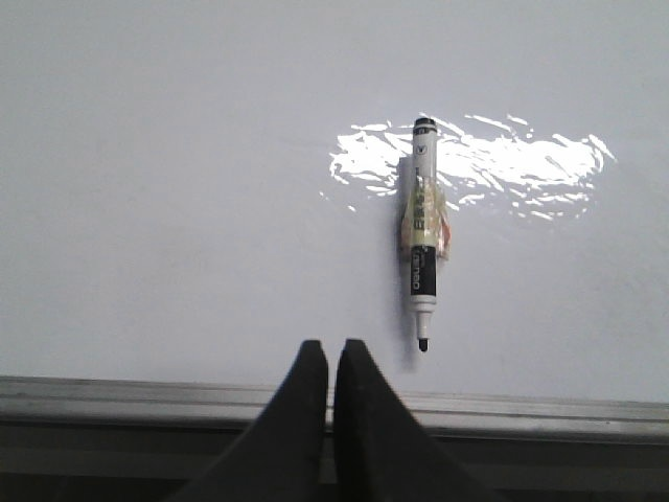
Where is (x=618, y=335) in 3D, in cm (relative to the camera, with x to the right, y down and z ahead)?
(16.9, 6.3, 31.1)

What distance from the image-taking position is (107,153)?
31.5cm

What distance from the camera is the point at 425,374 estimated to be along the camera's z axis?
0.955 ft

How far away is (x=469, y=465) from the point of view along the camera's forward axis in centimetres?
29.9

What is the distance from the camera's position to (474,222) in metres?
0.324

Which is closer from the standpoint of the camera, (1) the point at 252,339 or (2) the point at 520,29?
(1) the point at 252,339

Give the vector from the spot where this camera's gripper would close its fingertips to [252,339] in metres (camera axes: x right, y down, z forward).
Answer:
(-0.046, 0.028, 0.171)

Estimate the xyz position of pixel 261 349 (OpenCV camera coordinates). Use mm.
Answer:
(-41, 66, 286)

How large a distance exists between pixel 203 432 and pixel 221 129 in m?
0.179

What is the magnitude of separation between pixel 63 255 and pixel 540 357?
279 millimetres

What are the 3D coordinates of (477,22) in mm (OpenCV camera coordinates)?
(102, -150, 375)

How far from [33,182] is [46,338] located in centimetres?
9.2

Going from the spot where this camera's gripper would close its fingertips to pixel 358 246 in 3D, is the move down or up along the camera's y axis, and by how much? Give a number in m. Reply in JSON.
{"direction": "up", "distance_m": 0.023}

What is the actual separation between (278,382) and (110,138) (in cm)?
17.9

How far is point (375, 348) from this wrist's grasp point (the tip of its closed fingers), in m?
0.181

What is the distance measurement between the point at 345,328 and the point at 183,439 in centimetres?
10.3

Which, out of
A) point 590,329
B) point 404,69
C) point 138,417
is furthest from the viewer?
point 404,69

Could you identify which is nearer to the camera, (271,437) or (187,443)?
(271,437)

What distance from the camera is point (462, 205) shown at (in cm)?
32.7

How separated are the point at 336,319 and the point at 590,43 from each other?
277mm

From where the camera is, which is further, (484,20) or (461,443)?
(484,20)

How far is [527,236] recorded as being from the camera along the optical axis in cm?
32.5

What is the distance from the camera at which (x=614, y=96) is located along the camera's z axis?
1.204ft

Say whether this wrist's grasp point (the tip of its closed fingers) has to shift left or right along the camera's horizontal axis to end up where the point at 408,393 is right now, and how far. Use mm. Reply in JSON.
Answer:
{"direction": "right", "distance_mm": 41}

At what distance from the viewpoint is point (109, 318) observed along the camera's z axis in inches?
11.15

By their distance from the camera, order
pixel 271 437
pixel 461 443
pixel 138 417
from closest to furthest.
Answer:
1. pixel 271 437
2. pixel 138 417
3. pixel 461 443

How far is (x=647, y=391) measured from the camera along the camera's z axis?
30.2 cm
